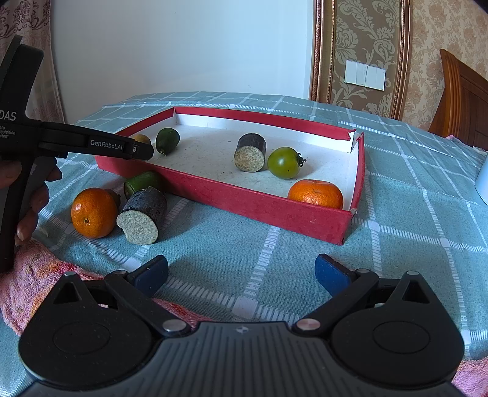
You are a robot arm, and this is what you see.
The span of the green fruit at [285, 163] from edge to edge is 3.4cm.
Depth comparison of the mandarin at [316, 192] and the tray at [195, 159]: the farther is the tray.
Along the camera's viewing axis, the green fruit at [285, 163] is 22.6cm out.
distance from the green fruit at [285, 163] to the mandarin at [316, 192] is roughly 6.8cm
